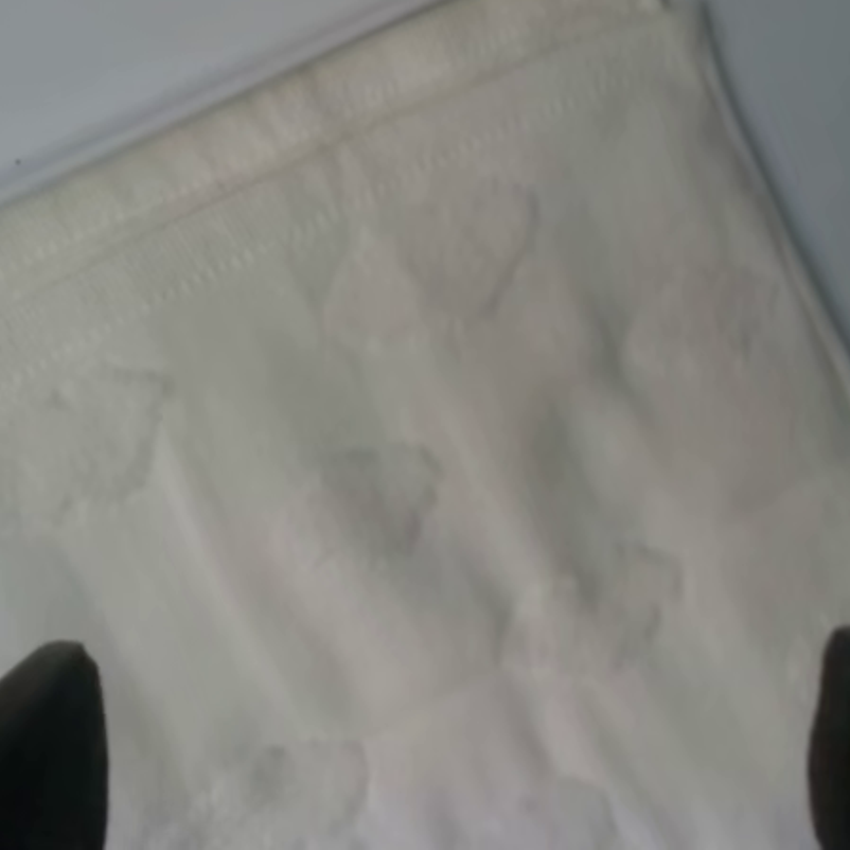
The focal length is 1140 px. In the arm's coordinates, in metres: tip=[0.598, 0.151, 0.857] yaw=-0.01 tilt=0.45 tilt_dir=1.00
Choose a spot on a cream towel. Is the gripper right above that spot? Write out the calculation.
Cream towel: at (425, 434)
Spot straight below the gripper: (290, 532)
Gap right in the picture ≈ 0.029 m
Gap up in the picture ≈ 0.020 m
Picture right, in the arm's axes = (cos(yaw), sin(yaw)) = (cos(-0.01), sin(-0.01)) = (1.000, -0.010)
Picture up, in the arm's axes = (-sin(yaw), cos(yaw)) = (0.010, 1.000)
Move = gap right × picture right + gap up × picture up = 0.029 × (1.000, -0.010) + 0.020 × (0.010, 1.000) = (0.029, 0.020) m
Target = tip + move = (0.598, 0.151) + (0.029, 0.020) = (0.627, 0.171) m
Distance to move = √(0.029² + 0.020²) = 0.035 m
Lined up (within 0.02 m)? 0.035 ≥ 0.02, so no
